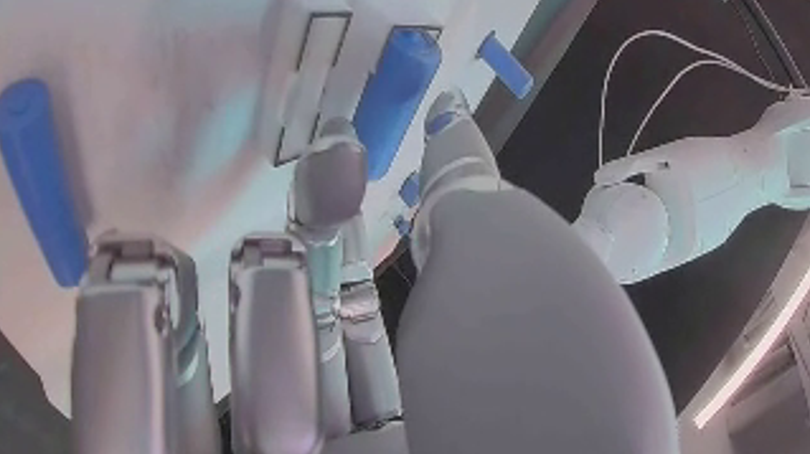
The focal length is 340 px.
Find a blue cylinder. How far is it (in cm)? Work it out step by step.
Pixel: (407, 62)
Edges: (366, 88), (414, 112)
Span in pixels = sqrt((414 - 366)^2 + (112 - 88)^2) = 54 px
True span ≈ 2.2 cm
Distance = focal length * true span / span in pixels = 340 * 2.2 / 54 = 13.9 cm
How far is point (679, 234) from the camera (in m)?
0.289
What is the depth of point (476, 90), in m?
0.302
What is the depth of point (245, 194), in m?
0.142
